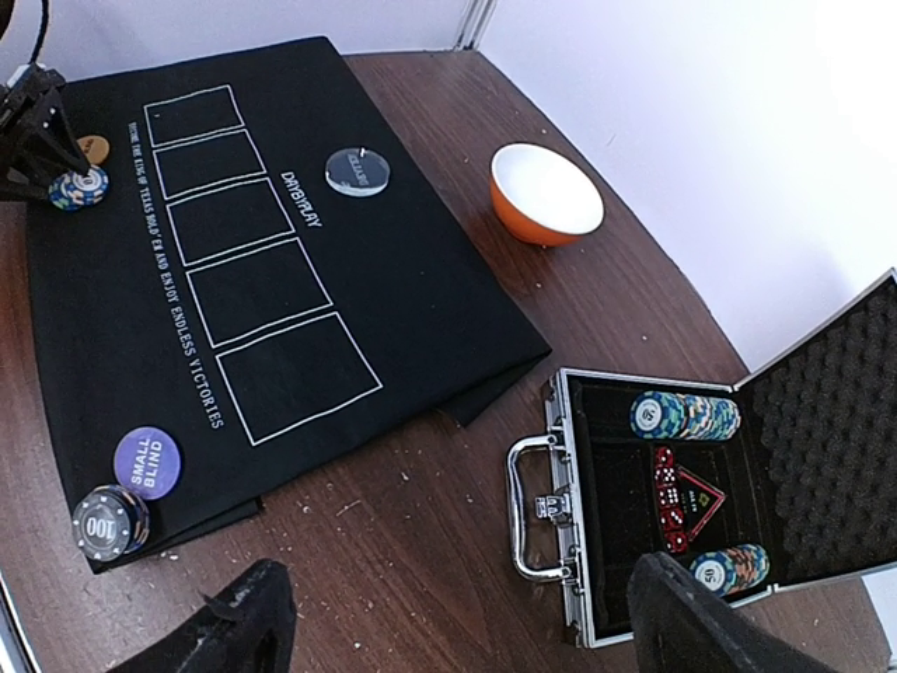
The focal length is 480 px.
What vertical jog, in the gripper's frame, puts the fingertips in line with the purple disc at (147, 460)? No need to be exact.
down: 8cm
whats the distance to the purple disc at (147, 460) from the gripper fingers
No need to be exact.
25cm
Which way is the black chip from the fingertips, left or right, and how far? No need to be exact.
left: 19cm
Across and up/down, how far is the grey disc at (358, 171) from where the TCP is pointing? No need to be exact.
left: 9cm, up: 6cm
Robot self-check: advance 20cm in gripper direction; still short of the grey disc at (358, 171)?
yes
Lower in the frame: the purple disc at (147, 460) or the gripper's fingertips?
the gripper's fingertips
